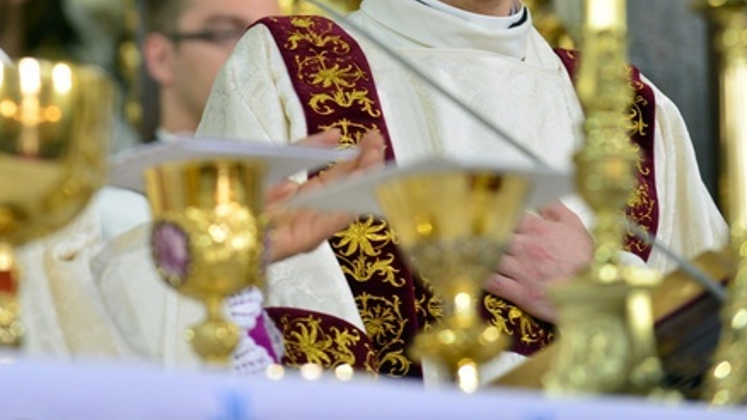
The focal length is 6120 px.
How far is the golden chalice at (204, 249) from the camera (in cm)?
641.8
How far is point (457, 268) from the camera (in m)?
6.32
